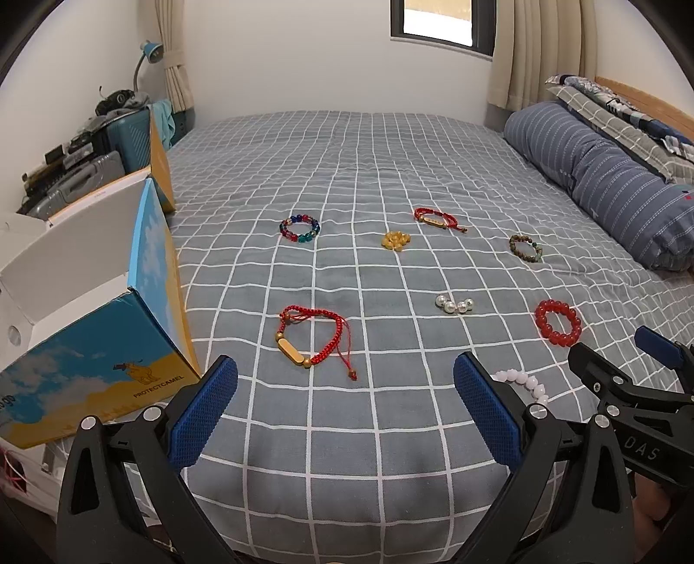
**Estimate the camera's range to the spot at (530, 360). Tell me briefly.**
It's about 210 mm away.

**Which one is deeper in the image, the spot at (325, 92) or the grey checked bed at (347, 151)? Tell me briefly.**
The spot at (325, 92), it's more distant.

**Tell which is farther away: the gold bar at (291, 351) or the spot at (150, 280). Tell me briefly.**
The gold bar at (291, 351), by depth.

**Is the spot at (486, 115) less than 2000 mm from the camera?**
Yes.

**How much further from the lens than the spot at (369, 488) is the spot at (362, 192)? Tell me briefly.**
That's about 342 mm.

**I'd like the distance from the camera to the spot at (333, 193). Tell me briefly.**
Roughly 476 mm from the viewpoint.

